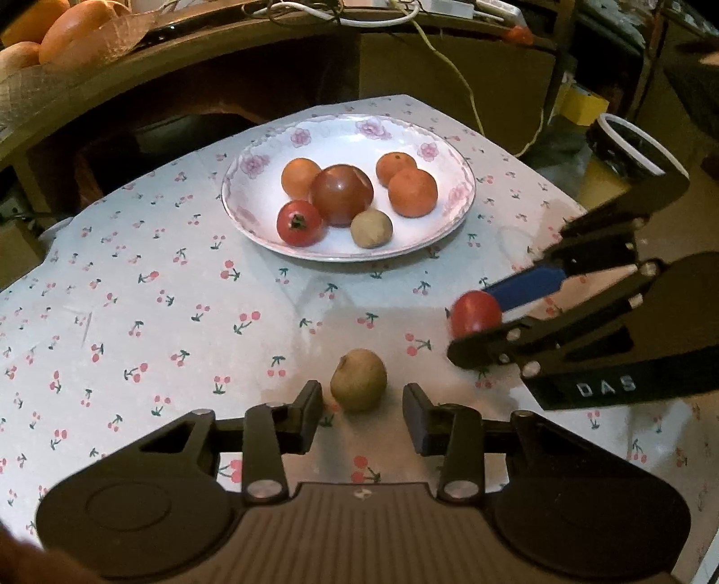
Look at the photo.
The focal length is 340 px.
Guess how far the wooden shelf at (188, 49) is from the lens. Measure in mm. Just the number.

205

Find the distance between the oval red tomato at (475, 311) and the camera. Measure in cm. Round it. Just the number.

17

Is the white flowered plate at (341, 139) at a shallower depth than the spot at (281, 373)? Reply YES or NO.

NO

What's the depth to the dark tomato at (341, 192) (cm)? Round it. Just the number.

20

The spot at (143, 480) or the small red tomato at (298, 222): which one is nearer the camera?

spot at (143, 480)

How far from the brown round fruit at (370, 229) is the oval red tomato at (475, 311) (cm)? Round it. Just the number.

8

